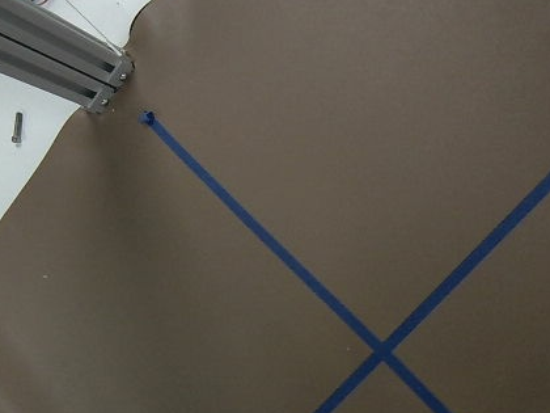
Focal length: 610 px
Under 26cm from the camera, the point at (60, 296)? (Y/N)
N.
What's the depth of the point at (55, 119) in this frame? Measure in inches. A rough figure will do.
Approximately 31in.
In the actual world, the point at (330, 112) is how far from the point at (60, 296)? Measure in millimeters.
Approximately 345mm.
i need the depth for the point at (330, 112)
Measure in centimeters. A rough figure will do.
Approximately 55cm.
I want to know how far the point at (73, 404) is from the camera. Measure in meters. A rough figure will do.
Approximately 0.62m.
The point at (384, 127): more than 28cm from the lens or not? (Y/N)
Y.
